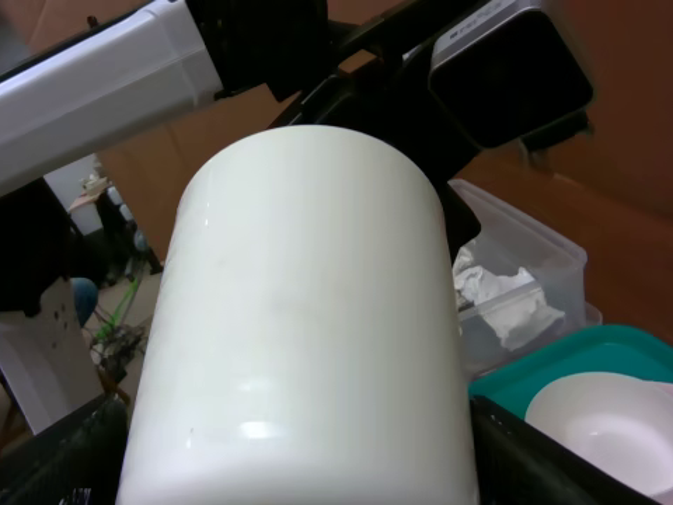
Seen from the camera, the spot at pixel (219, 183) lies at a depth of 9.4 cm.
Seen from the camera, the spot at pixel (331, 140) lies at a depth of 9.8 cm.
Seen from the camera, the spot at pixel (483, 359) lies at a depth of 56.0 cm.
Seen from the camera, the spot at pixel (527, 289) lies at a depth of 55.2 cm.
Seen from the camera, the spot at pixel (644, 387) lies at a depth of 41.6 cm.
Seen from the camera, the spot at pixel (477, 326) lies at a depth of 57.6 cm.
